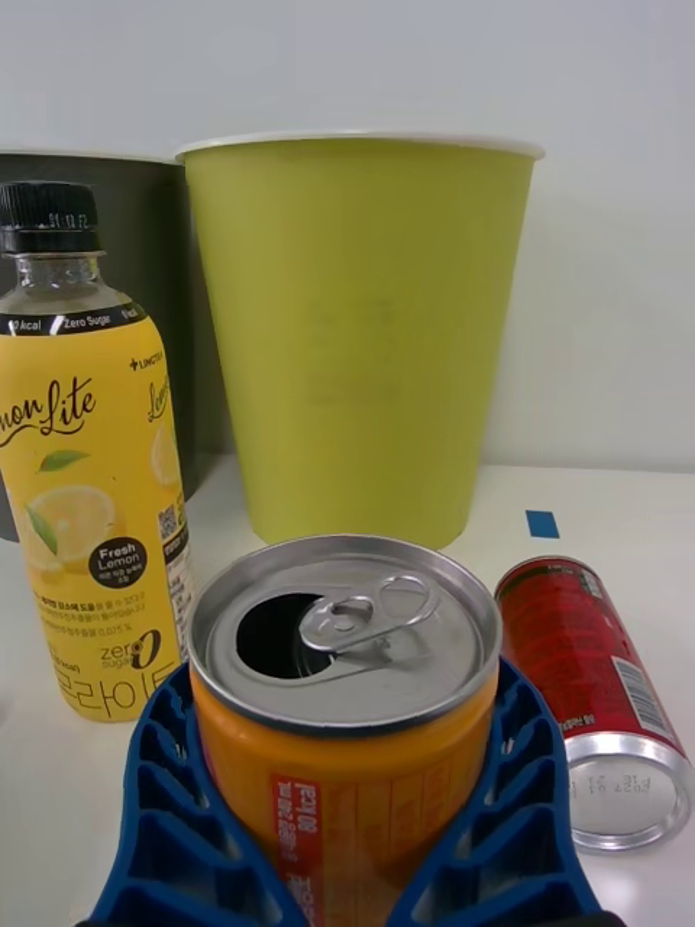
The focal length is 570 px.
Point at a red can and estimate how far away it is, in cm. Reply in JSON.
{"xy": [594, 688], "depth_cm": 18.7}
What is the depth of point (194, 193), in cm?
29.3
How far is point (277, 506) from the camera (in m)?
0.349
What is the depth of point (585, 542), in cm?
37.2
